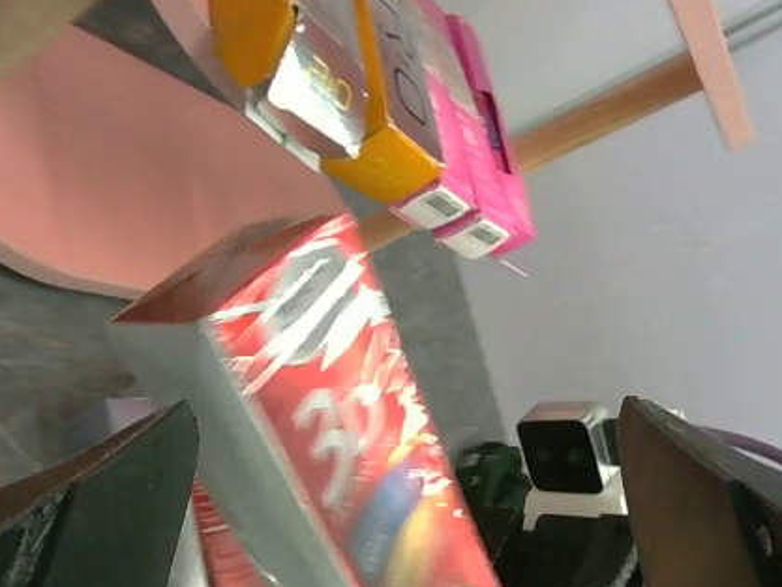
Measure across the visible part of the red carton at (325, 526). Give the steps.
True span ≈ 6.4 cm
Edges: (260, 568), (441, 453)
Span in the image = √((441 − 260)² + (568 − 453)²) = 214 px
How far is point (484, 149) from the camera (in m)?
0.423
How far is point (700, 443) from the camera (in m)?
0.116
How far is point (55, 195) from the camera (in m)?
0.400
